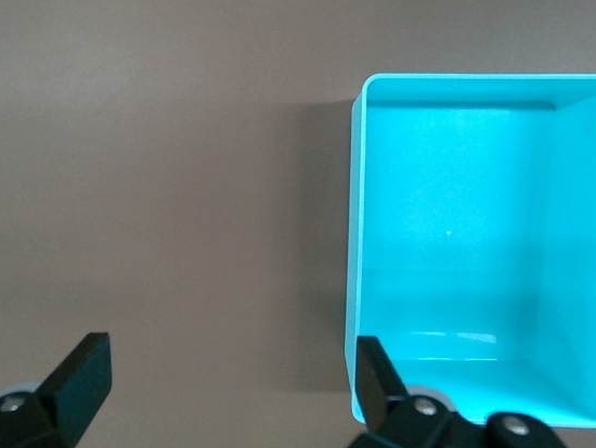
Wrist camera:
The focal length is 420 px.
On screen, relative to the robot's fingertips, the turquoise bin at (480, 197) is higher.
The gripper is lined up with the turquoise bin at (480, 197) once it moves 25.3 centimetres to the right and 1.8 centimetres up.
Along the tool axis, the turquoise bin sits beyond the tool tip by 30.2 centimetres.
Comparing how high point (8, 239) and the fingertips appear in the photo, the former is higher.
